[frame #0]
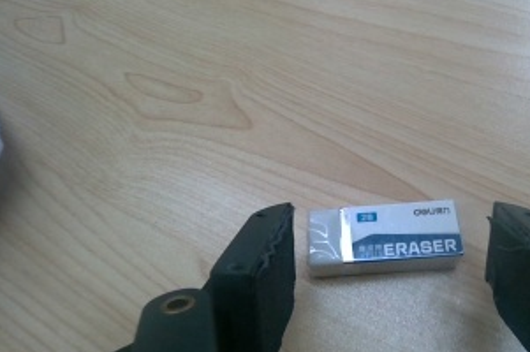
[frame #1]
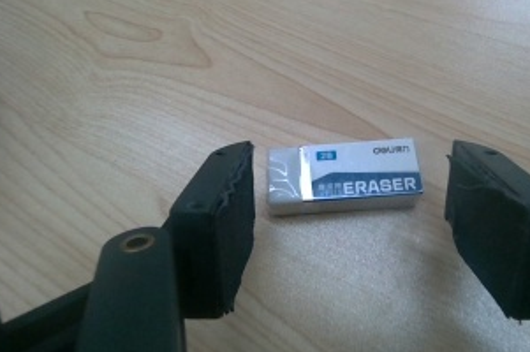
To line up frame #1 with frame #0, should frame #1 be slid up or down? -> Down
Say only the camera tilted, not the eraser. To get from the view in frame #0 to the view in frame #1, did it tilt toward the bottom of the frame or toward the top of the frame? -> Toward the bottom of the frame
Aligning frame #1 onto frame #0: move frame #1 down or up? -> Down
